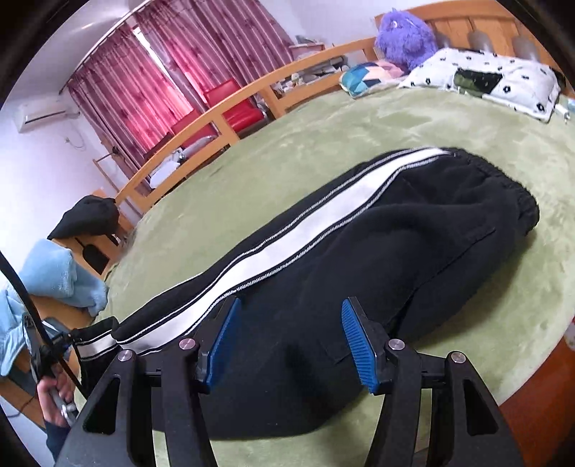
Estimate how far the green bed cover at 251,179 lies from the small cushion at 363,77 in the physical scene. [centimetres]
~69.0 cm.
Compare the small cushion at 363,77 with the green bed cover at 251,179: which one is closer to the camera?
The green bed cover.
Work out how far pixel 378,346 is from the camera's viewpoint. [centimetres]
~7.4 cm.
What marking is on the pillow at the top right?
Black spots on white
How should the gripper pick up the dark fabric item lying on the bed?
Pinch a loose edge or fold gently and lift slowly so the cloth doesn't snag.
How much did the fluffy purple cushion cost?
Can't tell from the photo
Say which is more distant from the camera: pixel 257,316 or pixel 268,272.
Pixel 268,272.
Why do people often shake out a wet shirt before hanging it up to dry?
Shaking it out loosens wrinkles and helps it dry more evenly.
